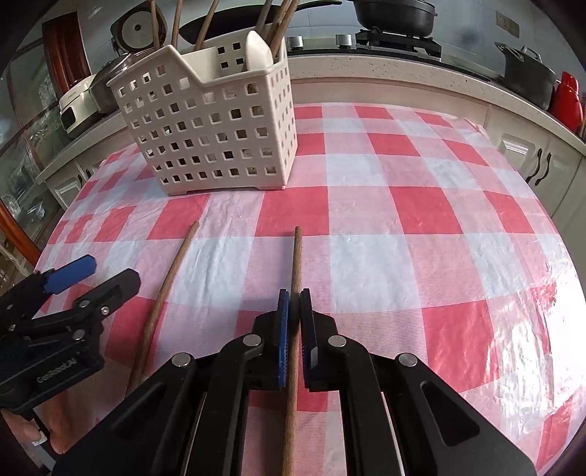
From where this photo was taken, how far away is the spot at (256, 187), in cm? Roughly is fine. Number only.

20

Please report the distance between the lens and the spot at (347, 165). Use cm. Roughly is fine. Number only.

21

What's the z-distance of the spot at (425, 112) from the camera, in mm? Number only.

311

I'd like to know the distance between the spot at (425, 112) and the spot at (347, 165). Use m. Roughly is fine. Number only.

0.26

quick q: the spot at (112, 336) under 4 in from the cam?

No

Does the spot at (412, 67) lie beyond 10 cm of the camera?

Yes

